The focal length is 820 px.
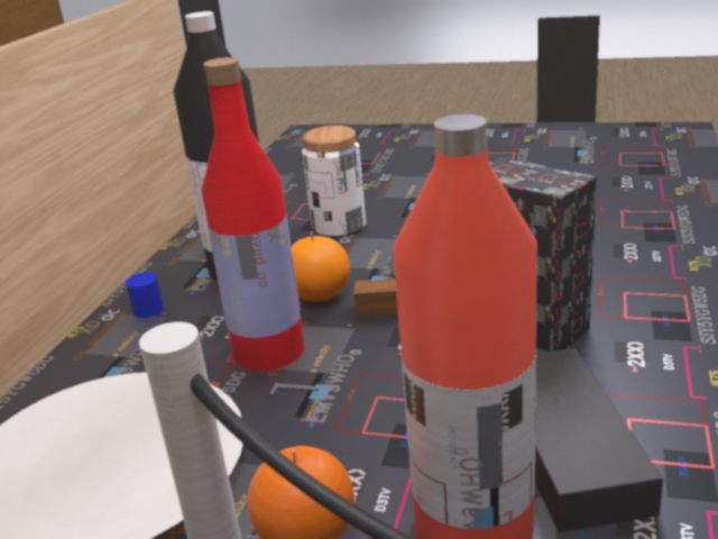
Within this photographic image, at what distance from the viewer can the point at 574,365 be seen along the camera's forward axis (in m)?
0.72

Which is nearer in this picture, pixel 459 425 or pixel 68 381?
pixel 459 425

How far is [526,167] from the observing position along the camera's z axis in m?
0.79

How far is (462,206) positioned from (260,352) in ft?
1.30

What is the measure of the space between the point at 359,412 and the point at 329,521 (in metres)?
0.18

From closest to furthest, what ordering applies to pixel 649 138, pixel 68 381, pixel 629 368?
1. pixel 629 368
2. pixel 68 381
3. pixel 649 138

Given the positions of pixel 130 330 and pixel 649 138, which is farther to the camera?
pixel 649 138

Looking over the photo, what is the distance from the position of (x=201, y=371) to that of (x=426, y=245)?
0.489 feet

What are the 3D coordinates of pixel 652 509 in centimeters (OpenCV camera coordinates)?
(21.4, 17.5, 59.7)

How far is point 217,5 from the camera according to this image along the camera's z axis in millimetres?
2347

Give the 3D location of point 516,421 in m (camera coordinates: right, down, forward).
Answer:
(0.101, 0.097, 0.524)

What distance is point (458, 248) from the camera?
468 mm

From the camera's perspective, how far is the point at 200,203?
0.96 m

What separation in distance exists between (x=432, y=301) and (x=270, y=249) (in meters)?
0.32

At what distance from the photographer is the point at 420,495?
1.874ft

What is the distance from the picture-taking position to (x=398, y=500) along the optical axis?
0.64m

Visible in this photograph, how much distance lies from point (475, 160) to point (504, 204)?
3.3 centimetres

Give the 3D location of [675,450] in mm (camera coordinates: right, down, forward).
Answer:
(257, 147, 663)

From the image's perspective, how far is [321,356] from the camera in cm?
83.5

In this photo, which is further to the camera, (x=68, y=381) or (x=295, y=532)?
(x=68, y=381)

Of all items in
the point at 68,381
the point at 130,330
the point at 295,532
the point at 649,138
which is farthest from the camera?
the point at 649,138

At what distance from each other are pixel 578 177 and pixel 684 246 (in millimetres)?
293

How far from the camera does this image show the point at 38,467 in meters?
0.71
